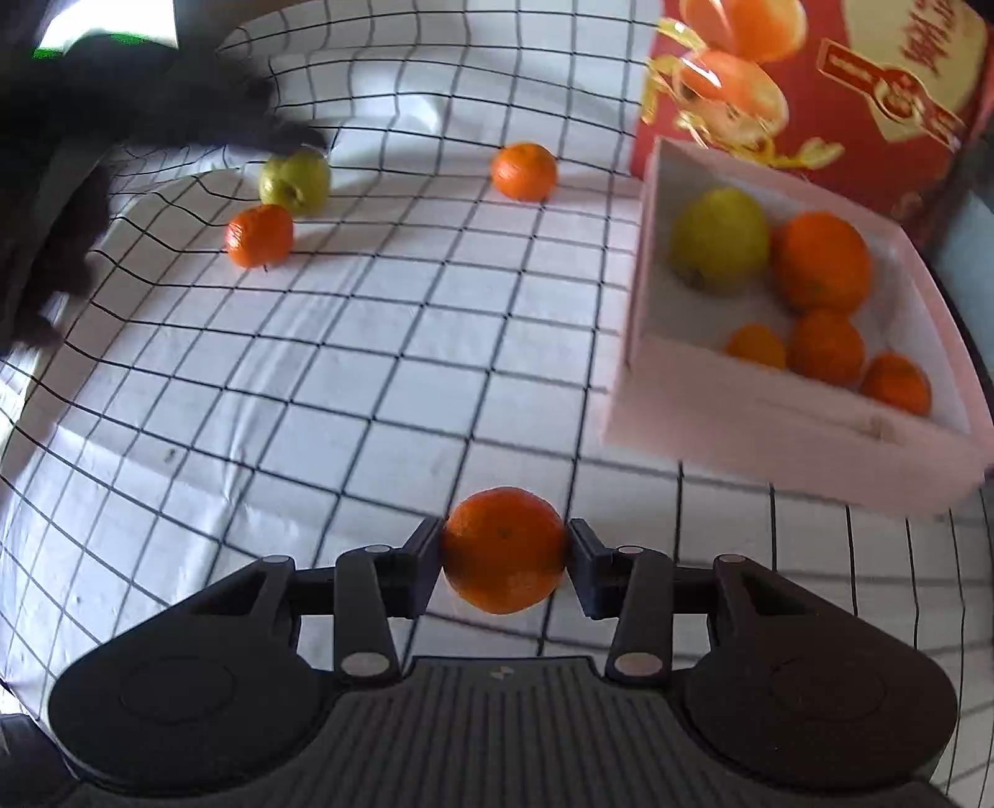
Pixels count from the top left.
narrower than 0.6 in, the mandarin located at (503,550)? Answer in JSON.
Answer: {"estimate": false}
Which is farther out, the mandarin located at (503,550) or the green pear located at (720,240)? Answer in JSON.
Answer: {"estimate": "green pear"}
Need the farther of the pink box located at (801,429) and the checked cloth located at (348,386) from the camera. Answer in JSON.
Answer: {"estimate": "checked cloth"}
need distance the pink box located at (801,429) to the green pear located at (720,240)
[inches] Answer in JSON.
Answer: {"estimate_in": 4.8}
